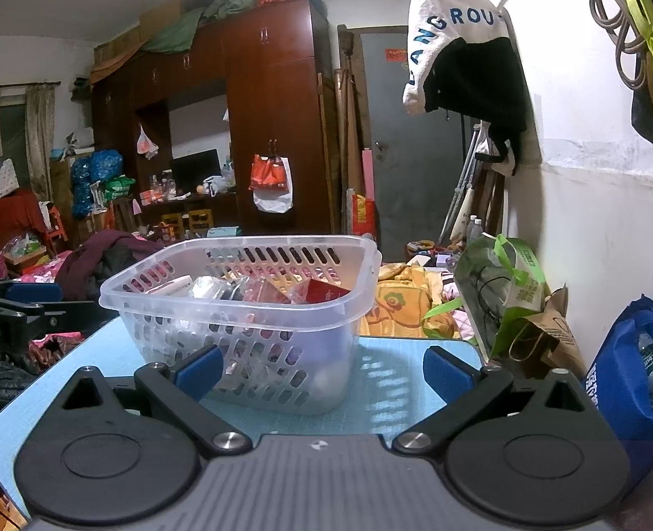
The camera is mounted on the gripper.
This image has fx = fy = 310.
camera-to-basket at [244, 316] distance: 0.2 m
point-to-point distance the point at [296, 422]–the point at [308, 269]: 0.2 m
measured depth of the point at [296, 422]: 0.3 m
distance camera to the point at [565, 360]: 0.5 m
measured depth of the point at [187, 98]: 2.5 m
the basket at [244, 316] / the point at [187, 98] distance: 3.1 m
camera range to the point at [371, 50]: 2.1 m
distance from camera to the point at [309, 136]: 2.2 m
